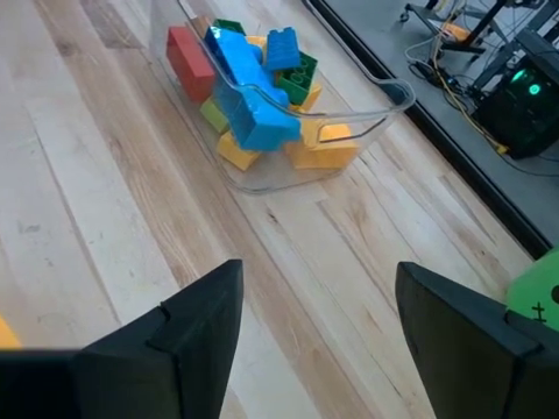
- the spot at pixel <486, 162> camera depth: 2.447 m
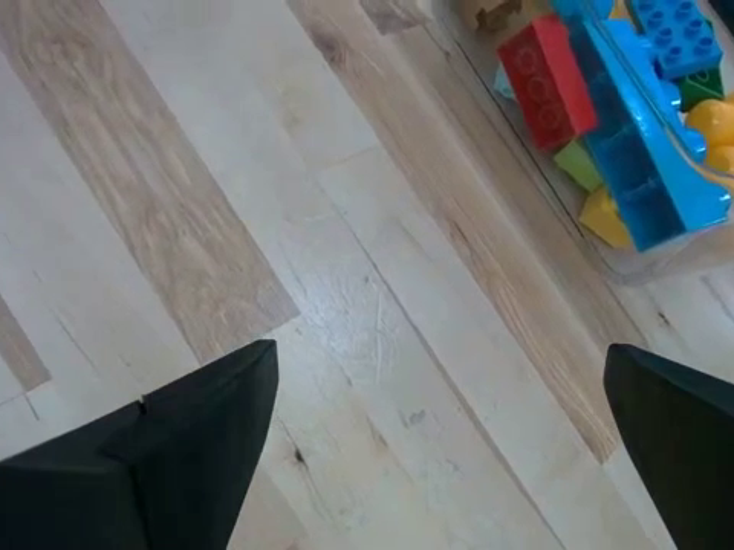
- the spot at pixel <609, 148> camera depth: 0.267 m
